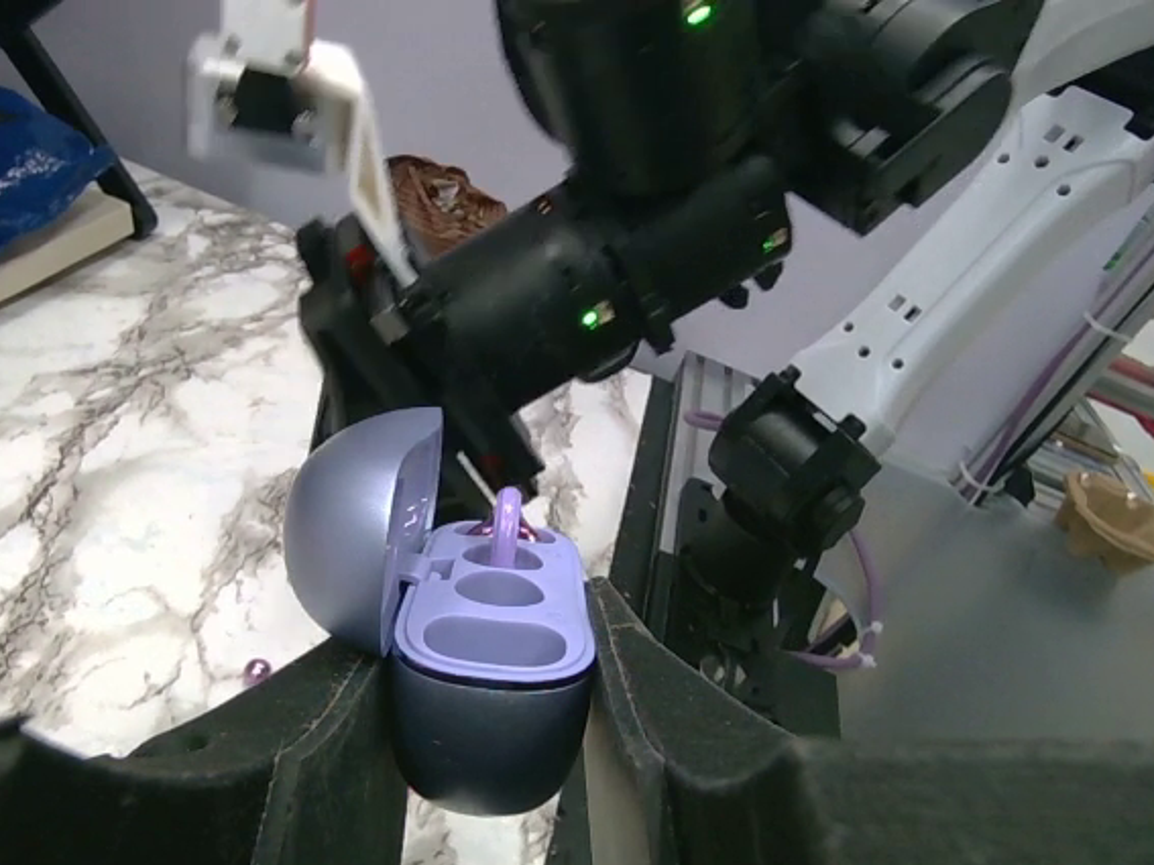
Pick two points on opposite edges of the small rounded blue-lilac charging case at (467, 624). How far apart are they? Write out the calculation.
True span ≈ 5.4 cm
Opposite edges: (350, 428), (562, 783)
Apparent span = √((562 − 350)² + (783 − 428)²) = 413 px
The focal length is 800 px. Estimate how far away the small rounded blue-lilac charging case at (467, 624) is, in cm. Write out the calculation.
Depth = focal length × true span / apparent span = 800 × 5.4 / 413 = 10.5 cm
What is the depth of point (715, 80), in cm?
19.0
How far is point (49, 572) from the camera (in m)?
0.38
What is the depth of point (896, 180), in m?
0.23
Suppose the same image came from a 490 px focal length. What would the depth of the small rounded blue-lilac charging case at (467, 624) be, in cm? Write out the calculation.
Depth = focal length × true span / apparent span = 490 × 5.4 / 413 = 6.4 cm
